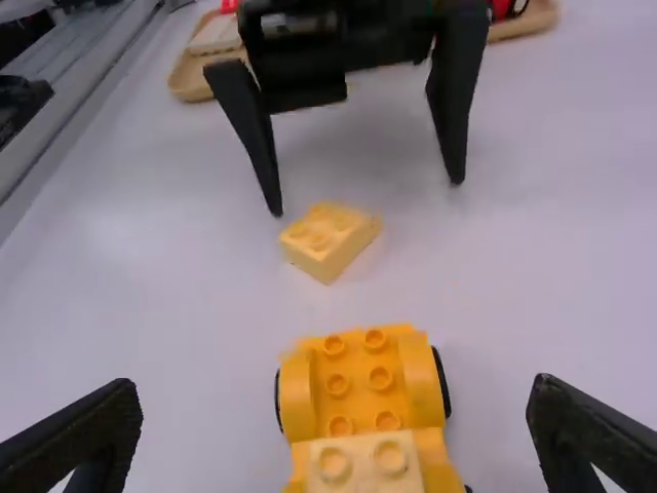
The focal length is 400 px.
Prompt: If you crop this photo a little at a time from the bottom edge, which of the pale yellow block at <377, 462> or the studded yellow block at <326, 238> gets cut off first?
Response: the pale yellow block

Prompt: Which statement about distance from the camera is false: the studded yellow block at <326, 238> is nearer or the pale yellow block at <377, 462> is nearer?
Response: the studded yellow block is nearer

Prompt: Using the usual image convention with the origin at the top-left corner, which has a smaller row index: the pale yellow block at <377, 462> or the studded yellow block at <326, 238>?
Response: the studded yellow block

